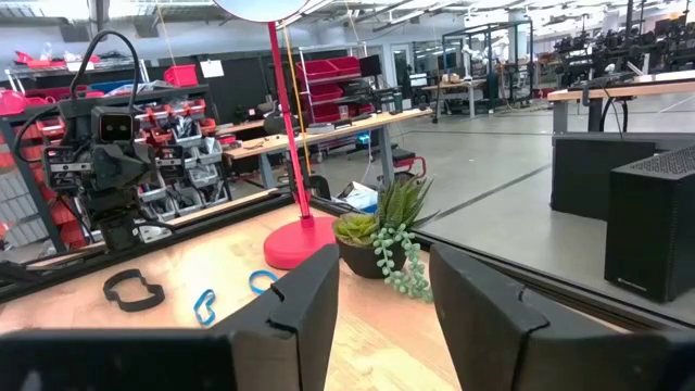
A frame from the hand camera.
the plant located at <402, 199> fingertip range - 334 mm.
